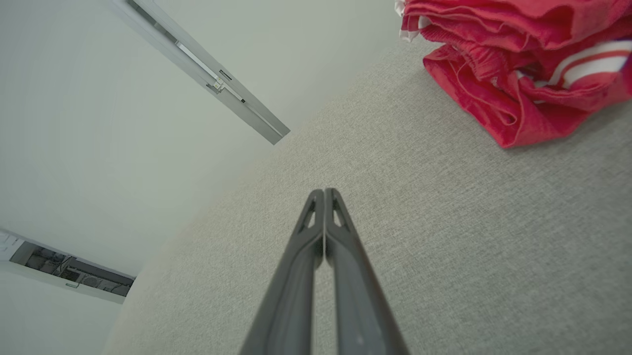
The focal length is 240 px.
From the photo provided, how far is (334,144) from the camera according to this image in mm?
301

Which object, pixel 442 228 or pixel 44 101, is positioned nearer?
pixel 442 228

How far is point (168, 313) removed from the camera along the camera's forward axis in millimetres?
346

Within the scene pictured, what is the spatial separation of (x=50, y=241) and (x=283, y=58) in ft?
3.856

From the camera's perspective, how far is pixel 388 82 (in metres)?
0.307

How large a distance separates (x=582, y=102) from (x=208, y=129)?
782 millimetres

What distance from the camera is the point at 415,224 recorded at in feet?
0.580

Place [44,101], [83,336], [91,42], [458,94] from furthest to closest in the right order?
[83,336], [44,101], [91,42], [458,94]

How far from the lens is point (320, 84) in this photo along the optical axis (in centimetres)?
69.8

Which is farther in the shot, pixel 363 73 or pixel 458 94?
pixel 363 73

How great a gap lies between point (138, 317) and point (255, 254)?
0.320 m

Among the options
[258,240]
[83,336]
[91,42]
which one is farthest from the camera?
[83,336]

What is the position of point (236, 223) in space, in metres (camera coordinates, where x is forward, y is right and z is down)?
(0.357, -0.111, 0.069)

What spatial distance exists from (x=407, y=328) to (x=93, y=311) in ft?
3.710

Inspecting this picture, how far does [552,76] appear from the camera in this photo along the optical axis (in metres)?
0.138

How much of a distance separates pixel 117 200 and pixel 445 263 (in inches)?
41.57

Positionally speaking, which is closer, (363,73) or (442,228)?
(442,228)

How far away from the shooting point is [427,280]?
0.505 feet

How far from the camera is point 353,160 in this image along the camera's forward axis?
0.848 feet

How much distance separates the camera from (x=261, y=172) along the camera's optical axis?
1.320ft

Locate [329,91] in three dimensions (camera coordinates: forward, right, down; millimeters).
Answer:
(711, 49, -247)

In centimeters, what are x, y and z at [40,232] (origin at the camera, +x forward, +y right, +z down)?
(90.3, -105.7, 21.8)

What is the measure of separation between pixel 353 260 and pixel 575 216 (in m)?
0.140
